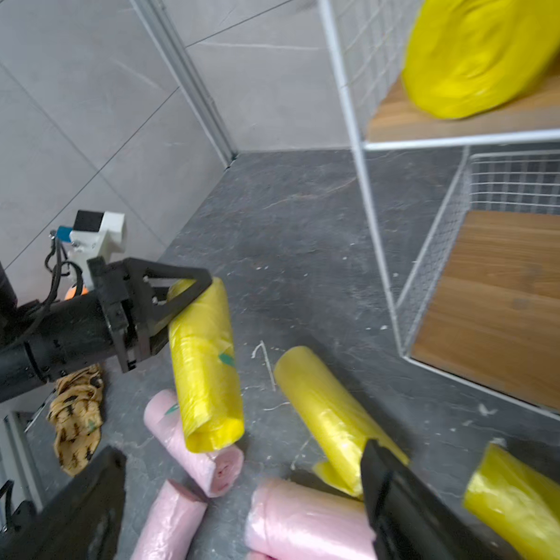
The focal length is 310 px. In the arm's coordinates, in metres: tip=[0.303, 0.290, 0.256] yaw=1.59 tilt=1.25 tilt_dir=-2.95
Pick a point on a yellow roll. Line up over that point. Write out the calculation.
Yellow roll: pixel (553, 528)
Spot straight below the gripper: (384, 545)
Error right in the image ≈ 0.107 m
Error up in the image ≈ 0.001 m
Image right, in the arm's axes = (cos(yaw), sin(yaw)) = (cos(1.59), sin(1.59)) = (-0.019, 1.000)
Image up, in the arm's axes = (-sin(yaw), cos(yaw)) = (-1.000, -0.019)
Move = error right · image right + error up · image up = 0.107 · (-0.019, 1.000) + 0.001 · (-1.000, -0.019) = (-0.003, 0.107) m
Goal = tip + move = (0.303, 0.290) + (-0.003, 0.107) = (0.300, 0.397) m
Length of the move = √((-0.003)² + 0.107²) = 0.107 m
Lined up before moving (within 0.02 m)? 0.107 ≥ 0.02, so no
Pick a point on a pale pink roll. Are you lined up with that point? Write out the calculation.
Pale pink roll: pixel (214, 469)
Spot straight below the gripper: (384, 545)
Error right in the image ≈ -0.140 m
Error up in the image ≈ 0.056 m
Image right, in the arm's axes = (cos(yaw), sin(yaw)) = (cos(1.59), sin(1.59)) = (-0.019, 1.000)
Image up, in the arm's axes = (-sin(yaw), cos(yaw)) = (-1.000, -0.019)
Move = error right · image right + error up · image up = -0.140 · (-0.019, 1.000) + 0.056 · (-1.000, -0.019) = (-0.053, -0.141) m
Goal = tip + move = (0.303, 0.290) + (-0.053, -0.141) = (0.250, 0.149) m
Length of the move = √((-0.053)² + (-0.141)²) = 0.151 m
Lined up (within 0.02 m)? 0.151 ≥ 0.02, so no
